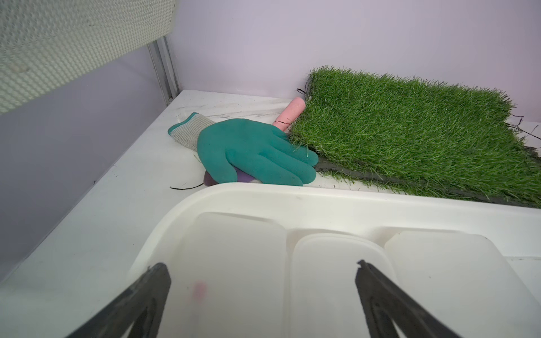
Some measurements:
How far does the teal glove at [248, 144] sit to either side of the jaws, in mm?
23 mm to the left
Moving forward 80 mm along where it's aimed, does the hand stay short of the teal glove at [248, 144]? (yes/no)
yes
